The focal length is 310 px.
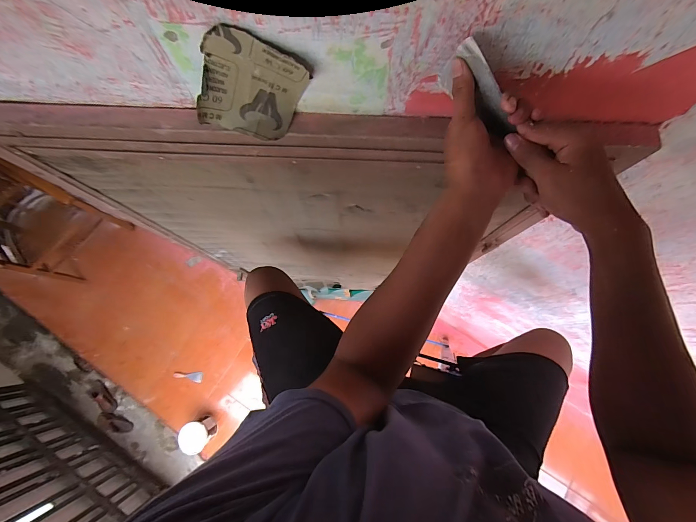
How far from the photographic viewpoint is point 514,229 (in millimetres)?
725

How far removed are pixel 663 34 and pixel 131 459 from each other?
2.891 metres

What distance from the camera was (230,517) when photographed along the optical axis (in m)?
0.169

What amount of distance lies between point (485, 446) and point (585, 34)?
387 millimetres

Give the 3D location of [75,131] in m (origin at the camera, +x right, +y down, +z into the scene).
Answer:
(-0.379, -0.180, 0.428)

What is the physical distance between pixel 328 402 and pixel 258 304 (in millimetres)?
434

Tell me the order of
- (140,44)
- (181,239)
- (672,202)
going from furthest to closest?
(181,239) > (672,202) > (140,44)

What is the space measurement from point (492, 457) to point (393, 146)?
358 millimetres

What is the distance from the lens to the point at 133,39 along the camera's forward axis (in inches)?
12.57

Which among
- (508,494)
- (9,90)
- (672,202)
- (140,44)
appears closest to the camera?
(508,494)

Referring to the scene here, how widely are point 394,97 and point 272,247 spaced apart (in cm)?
73.0

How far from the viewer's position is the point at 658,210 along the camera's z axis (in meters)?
0.503

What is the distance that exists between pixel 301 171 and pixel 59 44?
0.303 metres

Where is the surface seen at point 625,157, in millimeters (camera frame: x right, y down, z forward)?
(378, -141, 419)

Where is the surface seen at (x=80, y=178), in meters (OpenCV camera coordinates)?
(-0.500, -0.154, 0.573)

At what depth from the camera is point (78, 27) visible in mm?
309

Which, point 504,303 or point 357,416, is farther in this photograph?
point 504,303

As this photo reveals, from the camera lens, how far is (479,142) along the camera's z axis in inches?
12.21

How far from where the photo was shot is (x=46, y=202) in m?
2.053

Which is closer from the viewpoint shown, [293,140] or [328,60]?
[328,60]

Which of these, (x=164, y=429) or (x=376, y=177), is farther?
(x=164, y=429)

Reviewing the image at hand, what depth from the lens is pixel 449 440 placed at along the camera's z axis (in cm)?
27.8

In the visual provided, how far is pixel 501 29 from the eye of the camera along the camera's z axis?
0.935 ft
